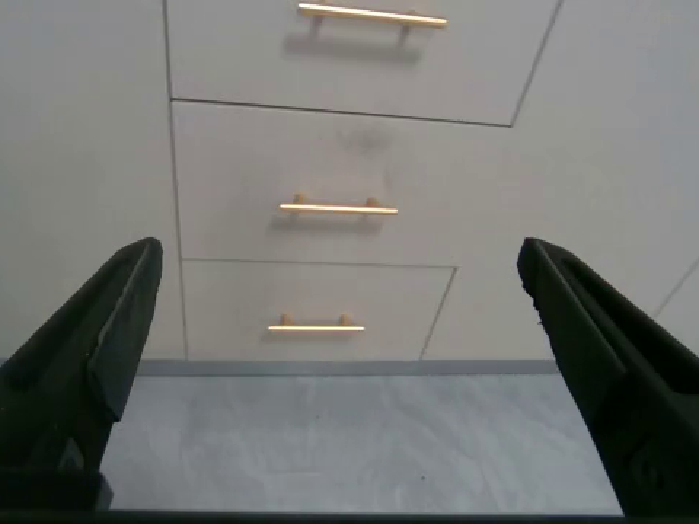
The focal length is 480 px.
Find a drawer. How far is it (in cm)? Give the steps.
Pixel: (267, 56)
Endpoints: (172, 62), (532, 62)
Apparent size = 532 - 172 = 360 px
Real size ~ 41.1 cm
Depth = focal length * real size / apparent size = 480 * 41.1 / 360 = 54.8 cm
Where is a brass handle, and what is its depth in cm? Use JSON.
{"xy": [299, 205], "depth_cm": 63.6}
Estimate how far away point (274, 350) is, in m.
0.861
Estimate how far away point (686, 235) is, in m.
0.779
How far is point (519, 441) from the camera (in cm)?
87.0
